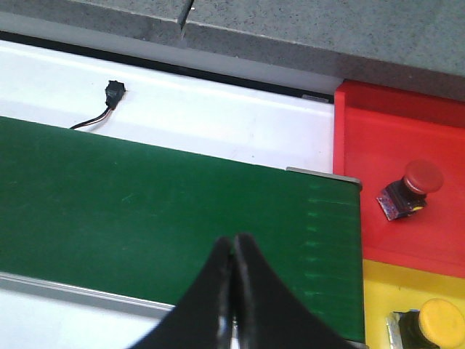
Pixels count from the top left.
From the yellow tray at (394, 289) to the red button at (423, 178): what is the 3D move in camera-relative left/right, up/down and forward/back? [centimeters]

right 2.4 centimeters; up 11.6 centimeters; back 1.2 centimeters

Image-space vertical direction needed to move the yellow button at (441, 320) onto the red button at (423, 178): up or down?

up

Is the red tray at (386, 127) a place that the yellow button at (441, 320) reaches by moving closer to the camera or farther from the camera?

farther

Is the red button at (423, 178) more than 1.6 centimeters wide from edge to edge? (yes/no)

yes

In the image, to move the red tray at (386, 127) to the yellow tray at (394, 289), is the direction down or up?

down

